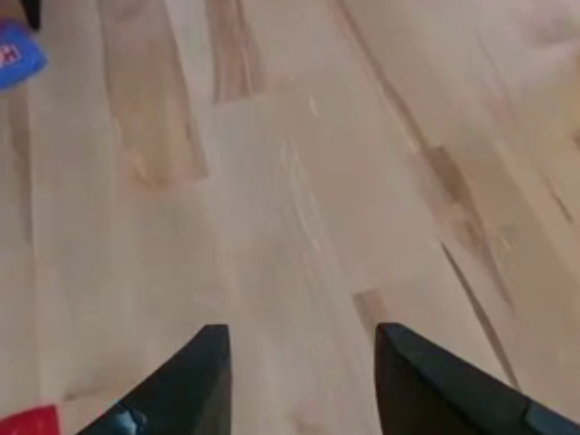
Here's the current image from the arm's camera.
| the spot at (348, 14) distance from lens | 356 mm |
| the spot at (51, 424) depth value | 223 mm |
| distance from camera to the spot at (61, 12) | 380 mm |
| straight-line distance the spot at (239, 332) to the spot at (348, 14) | 204 mm |
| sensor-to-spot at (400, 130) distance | 300 mm |
